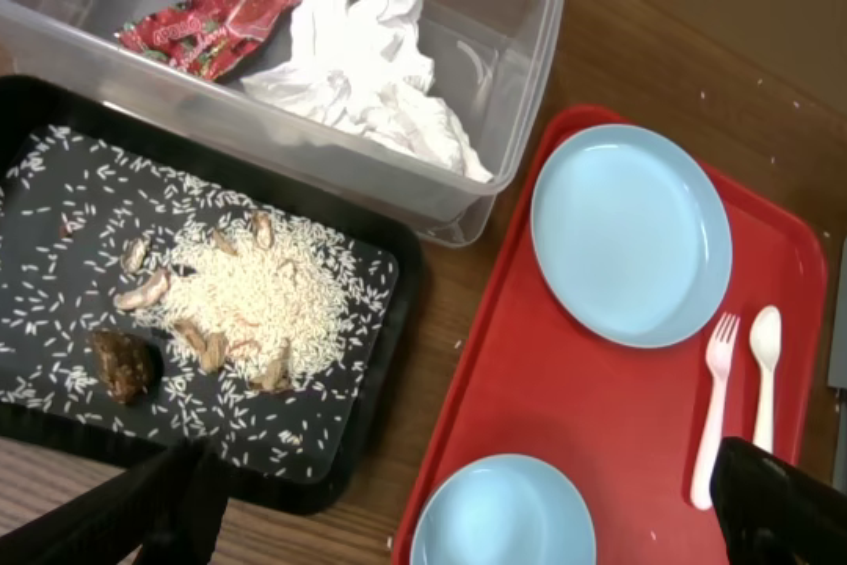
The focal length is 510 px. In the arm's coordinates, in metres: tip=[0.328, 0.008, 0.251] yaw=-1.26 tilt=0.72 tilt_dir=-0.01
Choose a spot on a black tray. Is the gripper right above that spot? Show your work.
Black tray: at (18, 104)
Going straight down, the gripper lands at: (364, 415)
Gap right in the image ≈ -0.215 m
Gap up in the image ≈ 0.179 m
Image right, in the arm's axes = (cos(yaw), sin(yaw)) = (cos(-1.26), sin(-1.26)) = (0.306, -0.952)
Image up, in the arm's axes = (-sin(yaw), cos(yaw)) = (0.952, 0.306)
Move = gap right × image right + gap up × image up = -0.215 × (0.306, -0.952) + 0.179 × (0.952, 0.306) = (0.105, 0.259) m
Target = tip + move = (0.328, 0.008) + (0.105, 0.259) = (0.433, 0.267) m
Distance to move = √(0.105² + 0.259²) = 0.279 m
Lined up (within 0.02 m)? 0.279 ≥ 0.02, so no
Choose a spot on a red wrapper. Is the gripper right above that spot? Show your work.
Red wrapper: at (198, 36)
Going straight down, the gripper lands at: (364, 415)
Gap right in the image ≈ -0.127 m
Gap up in the image ≈ 0.252 m
Image right, in the arm's axes = (cos(yaw), sin(yaw)) = (cos(-1.26), sin(-1.26)) = (0.306, -0.952)
Image up, in the arm's axes = (-sin(yaw), cos(yaw)) = (0.952, 0.306)
Move = gap right × image right + gap up × image up = -0.127 × (0.306, -0.952) + 0.252 × (0.952, 0.306) = (0.201, 0.198) m
Target = tip + move = (0.328, 0.008) + (0.201, 0.198) = (0.529, 0.206) m
Distance to move = √(0.201² + 0.198²) = 0.282 m
Lined up (within 0.02 m)? 0.282 ≥ 0.02, so no
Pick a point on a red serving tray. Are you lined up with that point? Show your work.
Red serving tray: at (568, 399)
Going straight down, the gripper lands at: (364, 415)
Gap right in the image ≈ 0.154 m
Gap up in the image ≈ 0.011 m
Image right, in the arm's axes = (cos(yaw), sin(yaw)) = (cos(-1.26), sin(-1.26)) = (0.306, -0.952)
Image up, in the arm's axes = (-sin(yaw), cos(yaw)) = (0.952, 0.306)
Move = gap right × image right + gap up × image up = 0.154 × (0.306, -0.952) + 0.011 × (0.952, 0.306) = (0.058, -0.143) m
Target = tip + move = (0.328, 0.008) + (0.058, -0.143) = (0.386, -0.135) m
Distance to move = √(0.058² + (-0.143)²) = 0.154 m
Lined up (within 0.02 m)? 0.154 ≥ 0.02, so no
